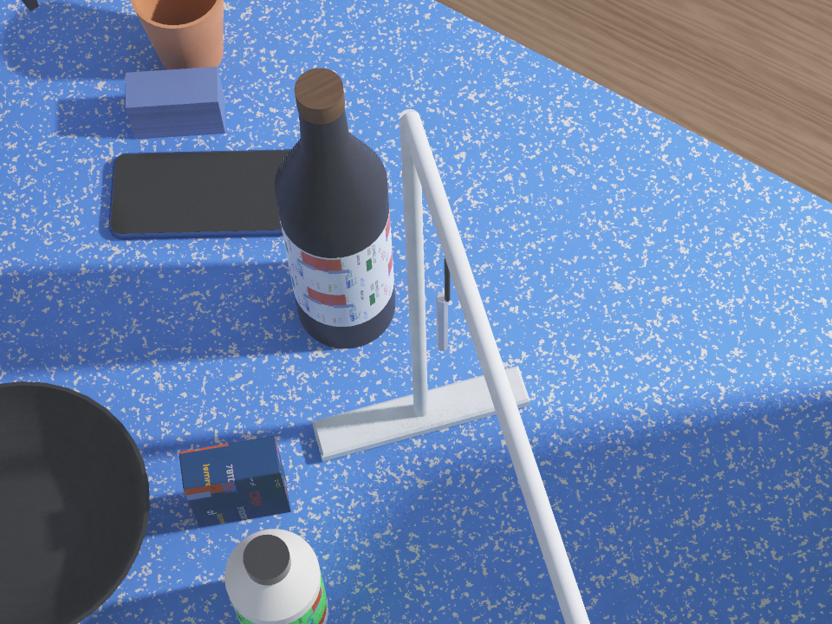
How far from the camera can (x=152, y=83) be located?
4.311 feet

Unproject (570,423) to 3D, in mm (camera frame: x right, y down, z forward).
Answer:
(115, 83, 1234)

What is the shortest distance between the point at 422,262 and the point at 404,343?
0.868 ft

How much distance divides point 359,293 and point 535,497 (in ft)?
1.44

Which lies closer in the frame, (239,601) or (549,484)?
(239,601)

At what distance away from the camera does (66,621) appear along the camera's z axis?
45.04 inches

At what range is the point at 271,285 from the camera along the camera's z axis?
1288 mm

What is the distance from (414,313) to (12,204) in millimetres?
421

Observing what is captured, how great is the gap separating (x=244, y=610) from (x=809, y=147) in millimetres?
1413

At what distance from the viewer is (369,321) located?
1233 millimetres

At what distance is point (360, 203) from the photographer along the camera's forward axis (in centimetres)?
108.8

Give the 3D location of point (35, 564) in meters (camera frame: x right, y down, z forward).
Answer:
(-0.273, 0.181, 1.190)

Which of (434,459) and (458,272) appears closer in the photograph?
(458,272)

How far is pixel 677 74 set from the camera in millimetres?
2322

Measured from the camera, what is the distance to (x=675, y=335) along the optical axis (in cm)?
126.4

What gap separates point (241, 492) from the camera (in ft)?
3.79

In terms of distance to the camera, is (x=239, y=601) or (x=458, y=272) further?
(x=239, y=601)

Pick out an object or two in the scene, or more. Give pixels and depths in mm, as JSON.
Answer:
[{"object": "phone", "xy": [195, 194], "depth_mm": 1315}, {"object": "bottle", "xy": [335, 221], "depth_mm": 1090}]
